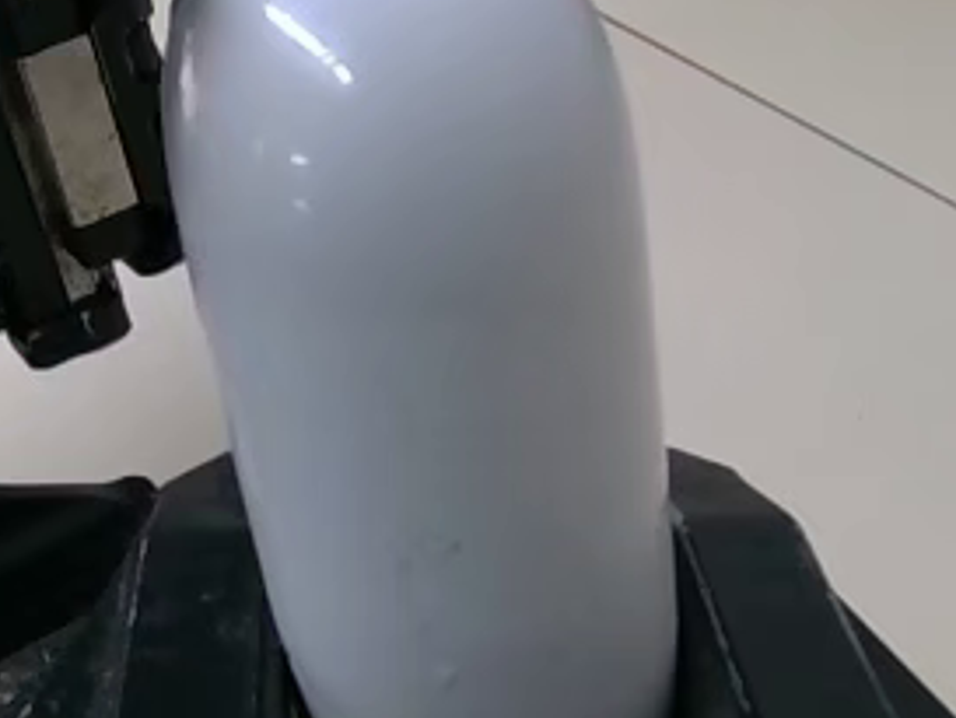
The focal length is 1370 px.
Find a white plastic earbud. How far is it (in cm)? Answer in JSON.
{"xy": [400, 124], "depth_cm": 6.1}
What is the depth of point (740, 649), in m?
0.067
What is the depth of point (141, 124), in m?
0.144
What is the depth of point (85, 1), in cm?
13.8
